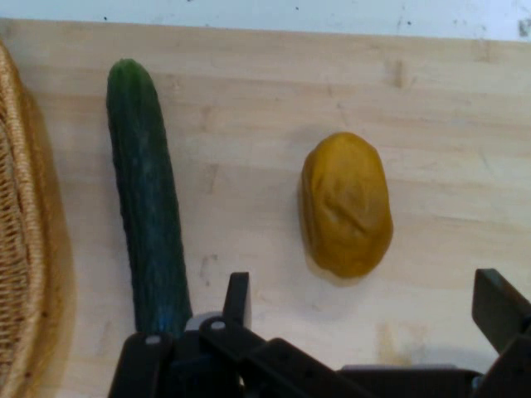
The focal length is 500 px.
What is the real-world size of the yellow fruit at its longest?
9.7 cm.
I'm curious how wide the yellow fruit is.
6.2 cm.
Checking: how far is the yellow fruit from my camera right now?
31.8 cm.
